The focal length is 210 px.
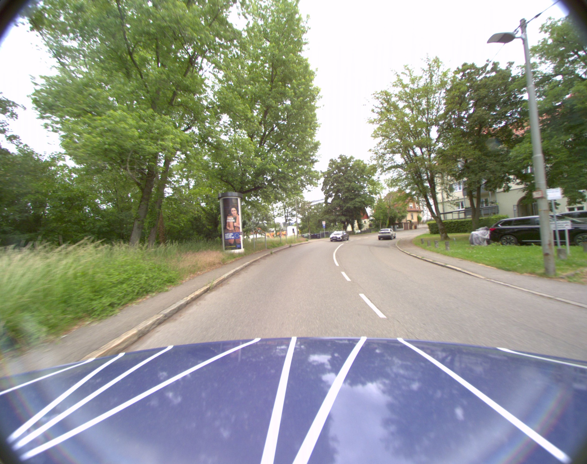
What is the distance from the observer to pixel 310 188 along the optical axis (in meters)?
15.8

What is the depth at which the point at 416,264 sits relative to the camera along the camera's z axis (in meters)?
9.89

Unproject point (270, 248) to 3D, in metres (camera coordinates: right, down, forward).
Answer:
(-2.20, 1.23, 18.38)

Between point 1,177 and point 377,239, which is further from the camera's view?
point 377,239

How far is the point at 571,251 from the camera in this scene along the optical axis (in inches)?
354

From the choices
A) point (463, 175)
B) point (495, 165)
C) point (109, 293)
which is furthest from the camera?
point (463, 175)

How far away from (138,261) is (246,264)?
4806 millimetres

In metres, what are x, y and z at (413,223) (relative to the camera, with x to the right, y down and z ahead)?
(32.11, -3.06, 55.86)

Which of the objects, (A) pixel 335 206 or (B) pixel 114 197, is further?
(A) pixel 335 206

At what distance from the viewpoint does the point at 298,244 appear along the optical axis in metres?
22.6

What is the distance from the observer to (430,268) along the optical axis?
896 cm

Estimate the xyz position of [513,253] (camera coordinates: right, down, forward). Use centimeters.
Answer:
(1038, 90, 976)

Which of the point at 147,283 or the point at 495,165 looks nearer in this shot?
the point at 147,283

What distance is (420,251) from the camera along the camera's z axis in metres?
13.9

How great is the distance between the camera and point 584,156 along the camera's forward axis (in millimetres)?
11630

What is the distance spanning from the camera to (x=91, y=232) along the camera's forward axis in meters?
16.7

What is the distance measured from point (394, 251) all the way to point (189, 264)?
44.8ft

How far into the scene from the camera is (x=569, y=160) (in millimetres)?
11967

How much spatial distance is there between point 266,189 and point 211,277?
8.97 m

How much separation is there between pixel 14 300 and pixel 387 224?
56.0 m

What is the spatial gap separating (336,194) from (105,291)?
138 feet

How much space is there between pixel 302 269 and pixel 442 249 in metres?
9.95

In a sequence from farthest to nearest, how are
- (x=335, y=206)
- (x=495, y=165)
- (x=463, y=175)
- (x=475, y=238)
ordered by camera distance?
(x=335, y=206), (x=463, y=175), (x=495, y=165), (x=475, y=238)
